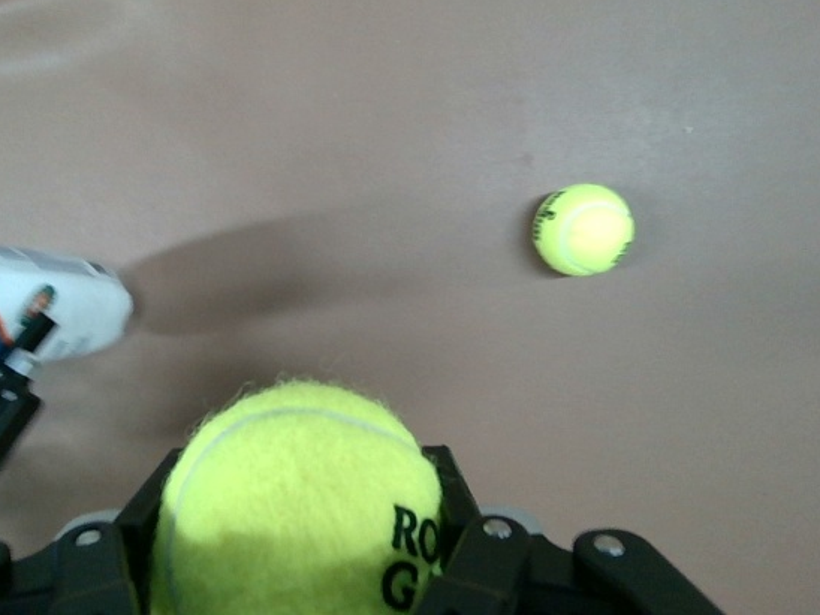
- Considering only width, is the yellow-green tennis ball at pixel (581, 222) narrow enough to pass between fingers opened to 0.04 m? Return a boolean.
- false
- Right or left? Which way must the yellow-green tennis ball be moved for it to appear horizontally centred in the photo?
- left
